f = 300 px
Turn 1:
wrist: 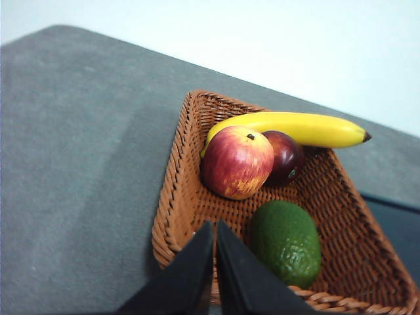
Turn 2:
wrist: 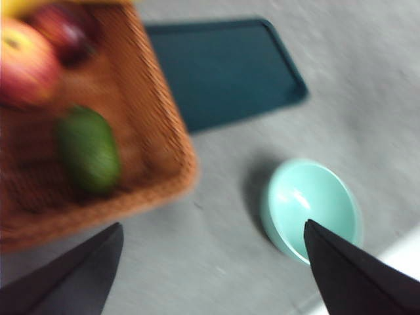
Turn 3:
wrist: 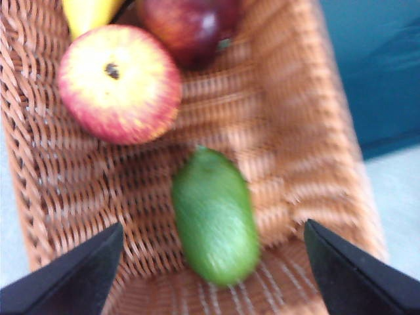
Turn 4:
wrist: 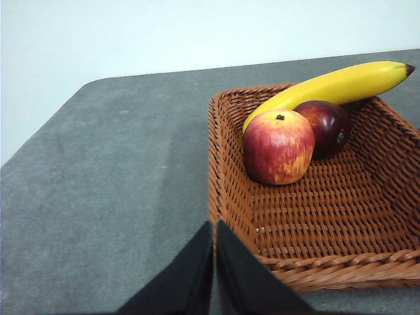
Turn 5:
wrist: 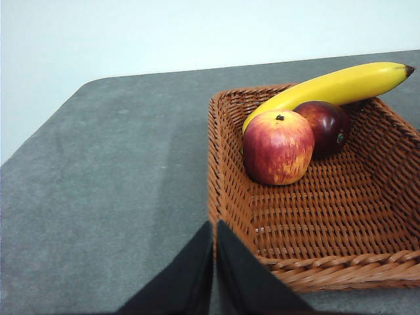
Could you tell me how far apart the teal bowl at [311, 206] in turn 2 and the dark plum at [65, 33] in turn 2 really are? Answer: about 35.4 centimetres
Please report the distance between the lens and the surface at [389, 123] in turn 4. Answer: about 30.5 centimetres
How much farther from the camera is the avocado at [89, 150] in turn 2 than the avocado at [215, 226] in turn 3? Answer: 9.5 centimetres
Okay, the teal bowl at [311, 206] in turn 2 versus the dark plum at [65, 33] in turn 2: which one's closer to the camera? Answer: the dark plum
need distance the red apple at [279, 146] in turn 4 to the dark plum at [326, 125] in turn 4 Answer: about 7.6 centimetres
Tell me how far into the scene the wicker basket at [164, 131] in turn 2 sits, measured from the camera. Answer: about 31.6 centimetres
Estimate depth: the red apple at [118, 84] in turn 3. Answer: about 15.9 centimetres
